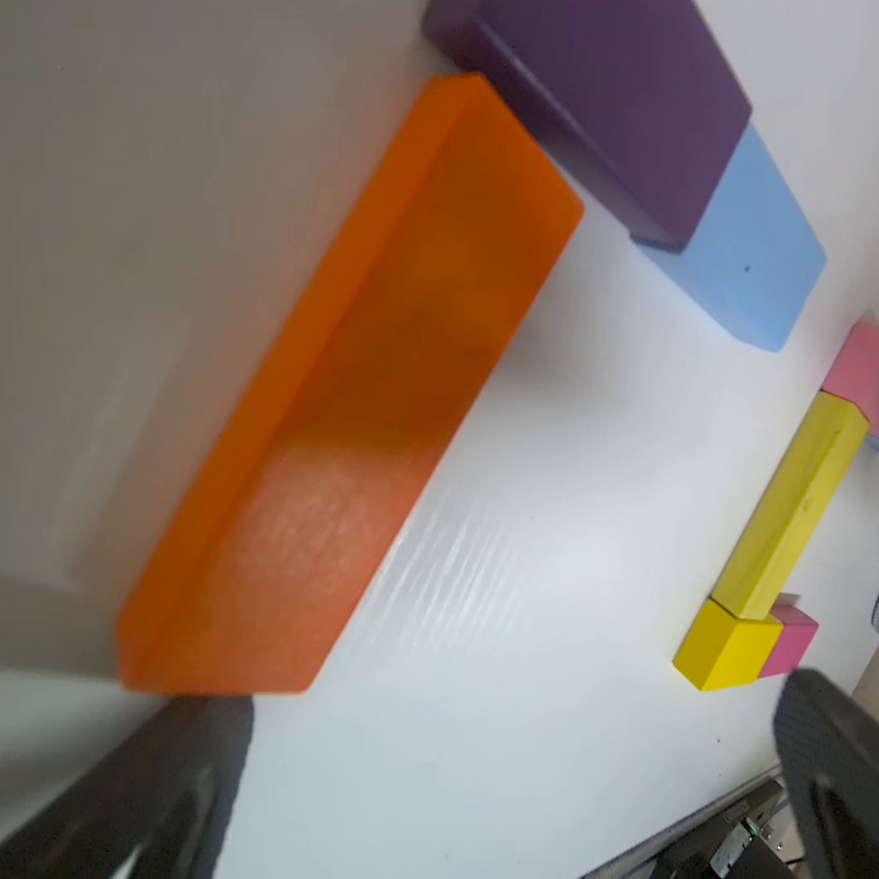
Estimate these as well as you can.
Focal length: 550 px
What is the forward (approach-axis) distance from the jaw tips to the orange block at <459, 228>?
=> 18 mm.
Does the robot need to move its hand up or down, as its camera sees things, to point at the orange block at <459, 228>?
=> Up.
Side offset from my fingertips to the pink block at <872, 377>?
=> Right: 136 mm.
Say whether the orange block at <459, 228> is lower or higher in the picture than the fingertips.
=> Higher.
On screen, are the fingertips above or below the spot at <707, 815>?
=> Above.
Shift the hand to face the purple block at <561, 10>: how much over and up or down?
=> Right: 6 mm, up: 97 mm.
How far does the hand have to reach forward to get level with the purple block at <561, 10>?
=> 26 mm.
